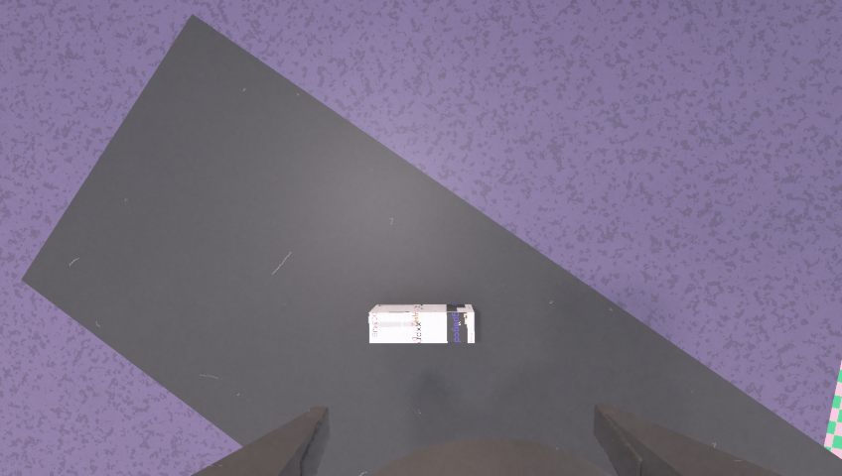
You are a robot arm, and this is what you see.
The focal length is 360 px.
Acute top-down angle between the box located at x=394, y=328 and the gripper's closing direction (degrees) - 0 degrees
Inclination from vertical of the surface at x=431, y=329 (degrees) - 90 degrees
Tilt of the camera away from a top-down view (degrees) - 4 degrees
